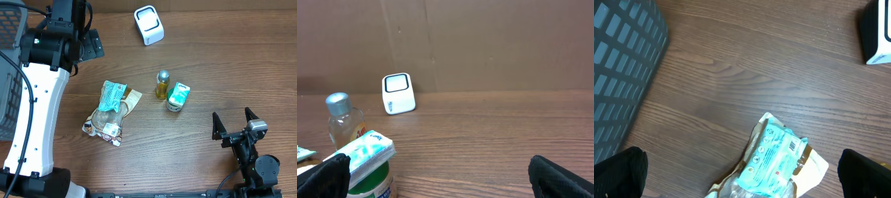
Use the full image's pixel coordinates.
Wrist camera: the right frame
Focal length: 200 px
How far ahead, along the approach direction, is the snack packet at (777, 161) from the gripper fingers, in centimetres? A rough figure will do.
18 centimetres more.
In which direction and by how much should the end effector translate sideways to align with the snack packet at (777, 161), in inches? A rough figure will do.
Looks like 3 inches to the right.
